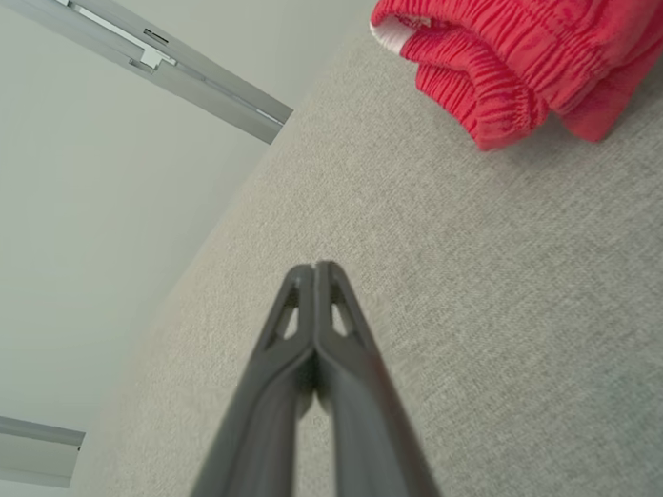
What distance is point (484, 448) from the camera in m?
0.157

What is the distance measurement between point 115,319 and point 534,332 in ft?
3.234

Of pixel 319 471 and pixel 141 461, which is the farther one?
pixel 141 461

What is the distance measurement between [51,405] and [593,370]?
130.0 centimetres

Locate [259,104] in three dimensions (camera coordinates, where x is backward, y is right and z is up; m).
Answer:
(-0.754, -0.114, 0.234)

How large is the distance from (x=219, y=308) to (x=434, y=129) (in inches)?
8.62

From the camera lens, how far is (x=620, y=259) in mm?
144

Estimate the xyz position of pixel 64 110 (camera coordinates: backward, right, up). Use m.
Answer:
(-0.685, -0.406, 0.210)

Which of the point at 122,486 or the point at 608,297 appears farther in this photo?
the point at 122,486

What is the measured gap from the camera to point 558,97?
143mm

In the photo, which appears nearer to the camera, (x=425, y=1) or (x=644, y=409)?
(x=644, y=409)

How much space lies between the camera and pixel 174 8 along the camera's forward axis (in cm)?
63.5

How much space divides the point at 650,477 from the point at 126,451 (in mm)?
435

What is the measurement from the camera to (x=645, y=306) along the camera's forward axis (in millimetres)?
135

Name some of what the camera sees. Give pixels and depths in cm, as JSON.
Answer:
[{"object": "gathered elastic waistband", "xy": [498, 4], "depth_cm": 15.0}]

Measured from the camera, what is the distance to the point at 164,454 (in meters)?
0.352

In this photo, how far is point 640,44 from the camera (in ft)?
0.442

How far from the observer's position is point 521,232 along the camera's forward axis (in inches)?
6.74
